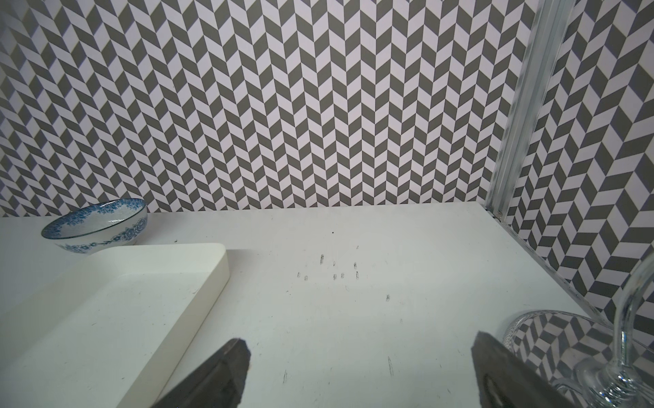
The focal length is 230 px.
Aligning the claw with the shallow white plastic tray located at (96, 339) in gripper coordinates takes 10.9 inches left and 5.6 inches down.
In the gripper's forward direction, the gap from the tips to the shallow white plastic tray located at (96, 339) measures 4.1 inches.
